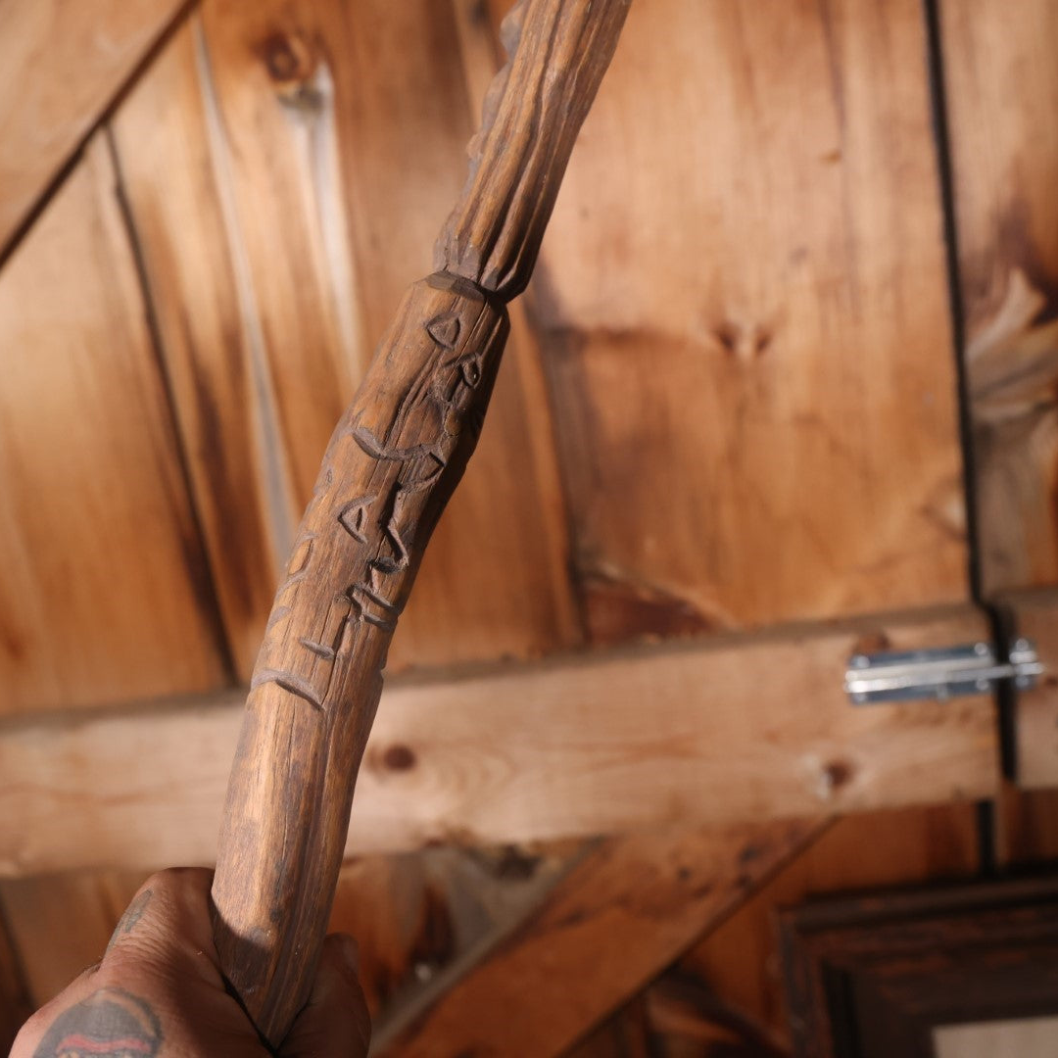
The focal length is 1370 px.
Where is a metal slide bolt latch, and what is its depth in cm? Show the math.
Pixel: (938, 672)
Opposite edges: (844, 682), (1042, 665)
Apparent size = sqrt((1042 - 844)**2 + (682 - 665)**2) = 199 px
Actual size ~ 13.5 cm
Distance = focal length * actual size / apparent size = 1370 * 13.5 / 199 = 92.9 cm
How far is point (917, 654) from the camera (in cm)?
92.5
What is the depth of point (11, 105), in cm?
94.6
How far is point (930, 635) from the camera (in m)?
0.922
